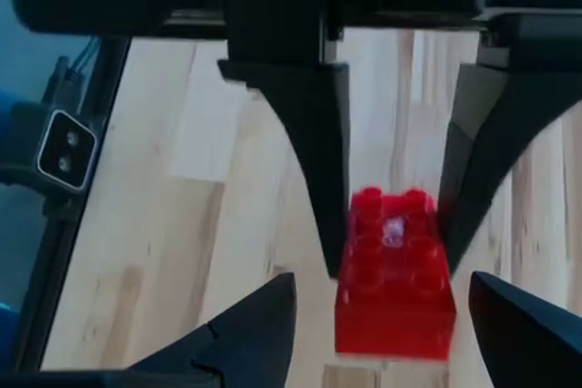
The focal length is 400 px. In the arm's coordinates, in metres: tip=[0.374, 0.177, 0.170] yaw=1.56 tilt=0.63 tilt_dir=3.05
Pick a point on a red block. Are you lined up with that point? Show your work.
Red block: pixel (395, 311)
Where the gripper would land if lowered straight down: (388, 288)
Offset right in the picture ≈ 0.000 m
Offset up in the picture ≈ -0.007 m
Picture right, in the arm's axes = (cos(yaw), sin(yaw)) = (cos(1.56), sin(1.56)) = (0.011, 1.000)
Picture up, in the arm's axes = (-sin(yaw), cos(yaw)) = (-1.000, 0.011)
Move = offset right * picture right + offset up * picture up = 0.000 * (0.011, 1.000) + (-0.007) * (-1.000, 0.011) = (0.007, 0.000) m
Target = tip + move = (0.374, 0.177) + (0.007, 0.000) = (0.381, 0.177) m
Length of the move = sqrt(0.007^2 + 0.000^2) = 0.007 m
Lined up (within 0.02 m)? 0.007 < 0.02, so yes
